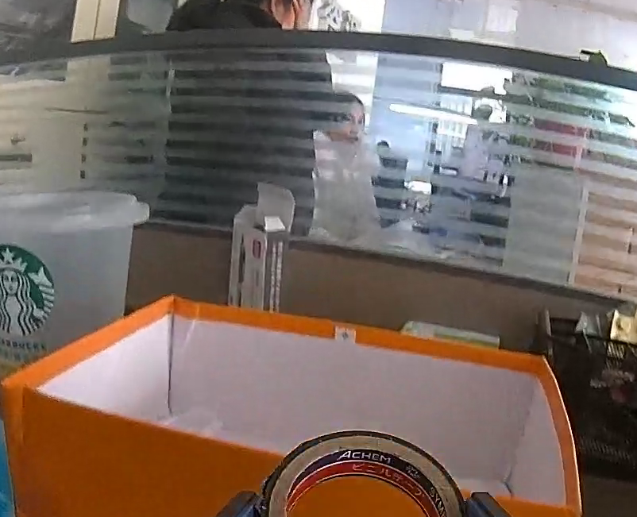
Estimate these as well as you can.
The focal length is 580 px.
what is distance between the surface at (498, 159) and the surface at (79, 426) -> 0.433 meters.
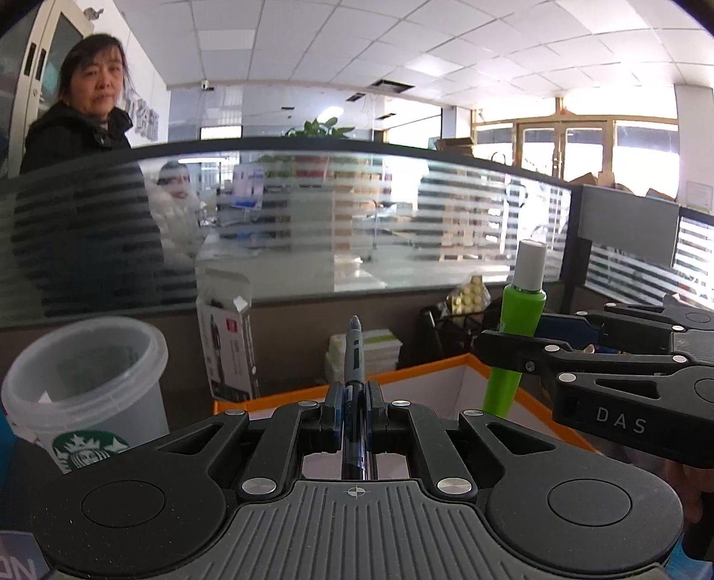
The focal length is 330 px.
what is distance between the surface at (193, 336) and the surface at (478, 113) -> 5.745 meters.
